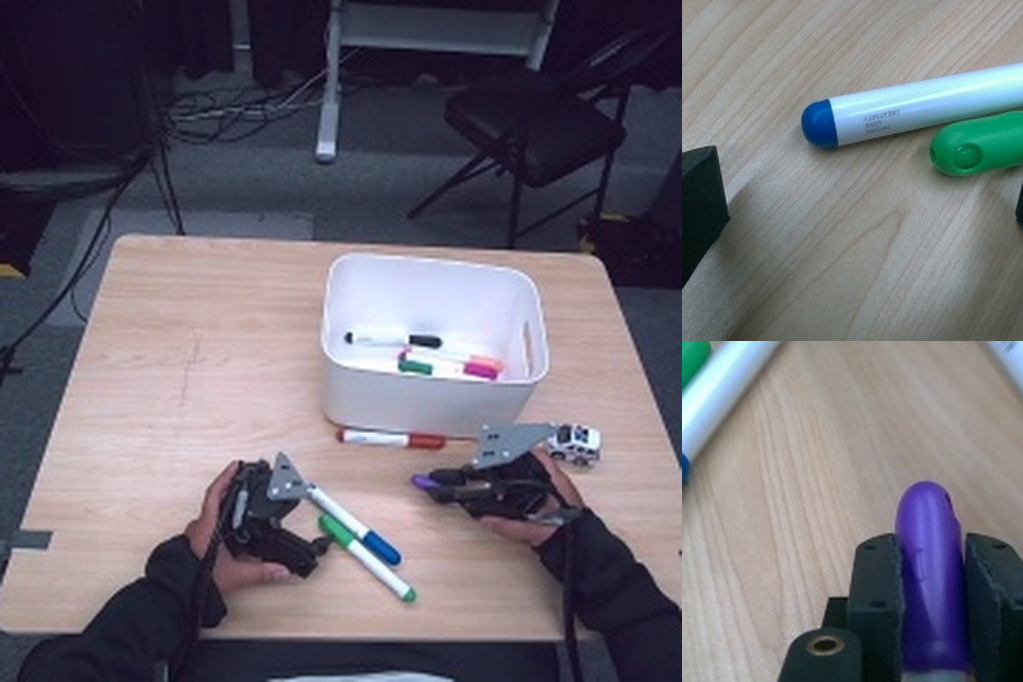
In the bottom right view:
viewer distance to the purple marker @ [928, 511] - 4.0 inches.
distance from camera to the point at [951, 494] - 5.6 inches.
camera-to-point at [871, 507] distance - 5.6 inches.
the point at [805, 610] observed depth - 4.9 inches.
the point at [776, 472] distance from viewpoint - 6.0 inches.
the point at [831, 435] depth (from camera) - 6.3 inches.
